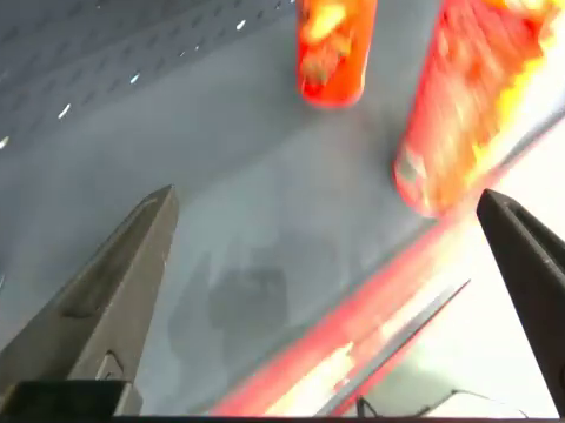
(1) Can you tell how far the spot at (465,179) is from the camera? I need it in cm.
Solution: 27.3cm
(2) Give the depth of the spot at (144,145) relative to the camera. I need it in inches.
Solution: 14.6in
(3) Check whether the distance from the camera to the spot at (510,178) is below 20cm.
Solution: no
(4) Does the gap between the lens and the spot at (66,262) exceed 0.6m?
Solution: no
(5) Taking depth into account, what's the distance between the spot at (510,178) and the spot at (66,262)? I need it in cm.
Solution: 36.3cm
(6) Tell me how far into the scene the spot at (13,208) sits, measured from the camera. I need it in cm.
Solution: 33.8cm
